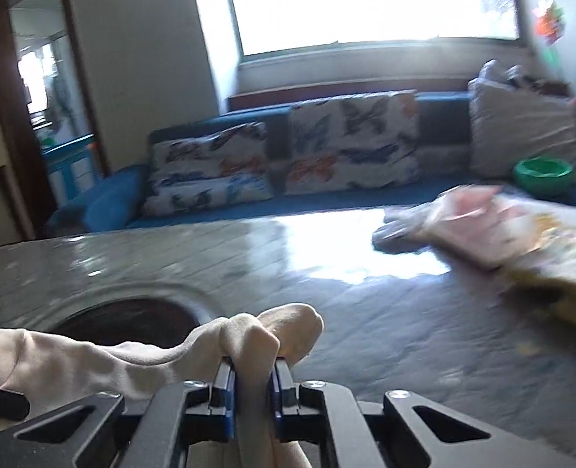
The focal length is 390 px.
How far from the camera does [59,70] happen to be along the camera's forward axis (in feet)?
11.69

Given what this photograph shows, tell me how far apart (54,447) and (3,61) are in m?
3.14

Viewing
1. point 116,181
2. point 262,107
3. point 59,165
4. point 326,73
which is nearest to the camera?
point 116,181

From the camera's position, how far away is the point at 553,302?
0.31 meters

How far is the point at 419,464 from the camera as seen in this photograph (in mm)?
61

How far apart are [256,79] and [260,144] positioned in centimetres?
87.0

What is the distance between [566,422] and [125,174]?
197.0 centimetres

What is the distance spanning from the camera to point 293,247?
20.61 inches

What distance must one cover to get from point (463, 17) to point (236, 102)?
173.8cm

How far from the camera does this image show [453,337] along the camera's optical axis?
31.2cm

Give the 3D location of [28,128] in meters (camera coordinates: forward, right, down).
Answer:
(2.389, -1.897, -0.843)

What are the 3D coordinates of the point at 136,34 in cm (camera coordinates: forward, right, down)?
(188.9, -81.4, -114.9)

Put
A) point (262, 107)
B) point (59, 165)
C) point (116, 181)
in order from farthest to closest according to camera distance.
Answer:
point (59, 165) > point (262, 107) > point (116, 181)

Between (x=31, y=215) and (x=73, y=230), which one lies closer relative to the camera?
(x=73, y=230)

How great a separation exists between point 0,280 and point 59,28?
13.715 ft

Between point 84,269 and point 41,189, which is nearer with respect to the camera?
point 84,269

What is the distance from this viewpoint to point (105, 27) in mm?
1871

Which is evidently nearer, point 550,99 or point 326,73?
point 550,99

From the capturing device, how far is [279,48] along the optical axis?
257.2 centimetres

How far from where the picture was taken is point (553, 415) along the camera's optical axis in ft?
0.70

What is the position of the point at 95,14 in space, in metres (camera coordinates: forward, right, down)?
(1.838, -1.073, -1.322)

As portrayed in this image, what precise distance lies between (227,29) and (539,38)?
2094 millimetres

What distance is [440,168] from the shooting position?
1.77 m
